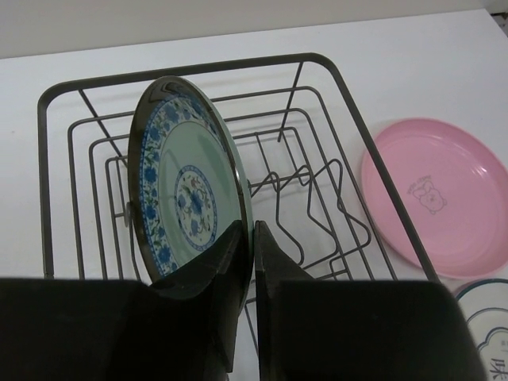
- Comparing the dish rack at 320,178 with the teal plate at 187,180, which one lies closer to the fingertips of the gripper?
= teal plate
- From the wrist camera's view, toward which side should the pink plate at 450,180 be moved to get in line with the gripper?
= left
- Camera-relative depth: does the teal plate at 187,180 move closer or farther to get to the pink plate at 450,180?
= farther
